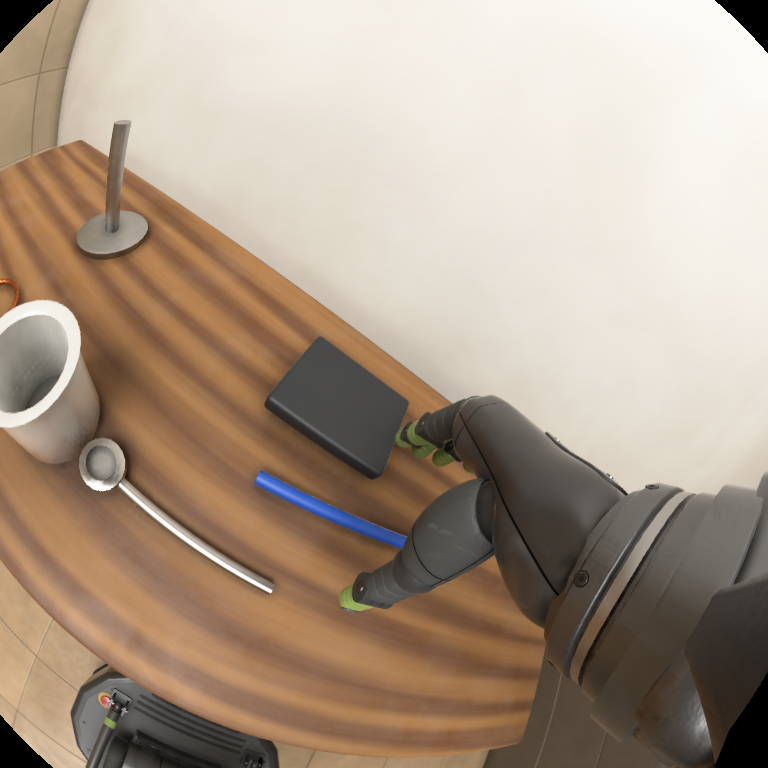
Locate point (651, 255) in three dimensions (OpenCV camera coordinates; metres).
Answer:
(0.378, -0.182, 0.287)

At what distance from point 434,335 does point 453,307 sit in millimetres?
63

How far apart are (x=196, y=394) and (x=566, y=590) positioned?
0.251 metres

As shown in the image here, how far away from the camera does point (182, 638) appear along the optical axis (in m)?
0.113

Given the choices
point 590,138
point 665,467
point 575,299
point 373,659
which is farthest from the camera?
point 665,467

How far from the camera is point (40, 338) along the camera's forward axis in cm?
10.6

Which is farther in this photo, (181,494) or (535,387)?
(535,387)

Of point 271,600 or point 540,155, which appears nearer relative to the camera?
point 271,600

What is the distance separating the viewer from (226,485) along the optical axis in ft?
0.622

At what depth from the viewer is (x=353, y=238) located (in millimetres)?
433

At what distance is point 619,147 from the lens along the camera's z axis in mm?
218

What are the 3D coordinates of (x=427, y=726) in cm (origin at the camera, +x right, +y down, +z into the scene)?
(3.7, 29.5, 14.0)

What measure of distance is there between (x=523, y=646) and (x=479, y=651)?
79mm

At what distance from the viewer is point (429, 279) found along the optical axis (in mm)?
442

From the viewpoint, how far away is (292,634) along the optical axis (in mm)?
154

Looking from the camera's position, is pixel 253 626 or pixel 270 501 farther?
pixel 270 501

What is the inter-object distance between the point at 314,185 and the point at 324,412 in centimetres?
36.4

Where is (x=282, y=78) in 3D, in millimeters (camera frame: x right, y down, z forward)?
(-151, -455, 273)

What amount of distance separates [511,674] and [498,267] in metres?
0.519

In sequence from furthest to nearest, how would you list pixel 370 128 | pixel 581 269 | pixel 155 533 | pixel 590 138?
pixel 581 269 > pixel 370 128 > pixel 590 138 > pixel 155 533

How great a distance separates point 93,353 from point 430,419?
26.5 cm

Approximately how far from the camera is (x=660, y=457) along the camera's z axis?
487 mm

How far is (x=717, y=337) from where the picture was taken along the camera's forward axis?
0.960 ft
